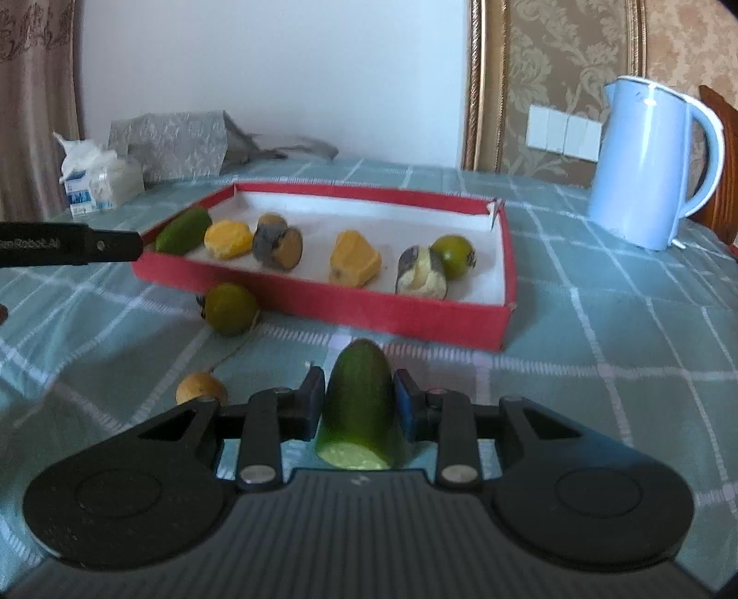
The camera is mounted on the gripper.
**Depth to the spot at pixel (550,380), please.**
179 mm

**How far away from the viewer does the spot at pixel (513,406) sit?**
81 mm

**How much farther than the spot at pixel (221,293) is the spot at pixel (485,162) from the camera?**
426 mm

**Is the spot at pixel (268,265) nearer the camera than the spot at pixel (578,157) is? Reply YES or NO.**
YES

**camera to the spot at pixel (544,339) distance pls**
209 mm

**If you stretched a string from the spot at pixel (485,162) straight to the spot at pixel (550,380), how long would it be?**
569 mm

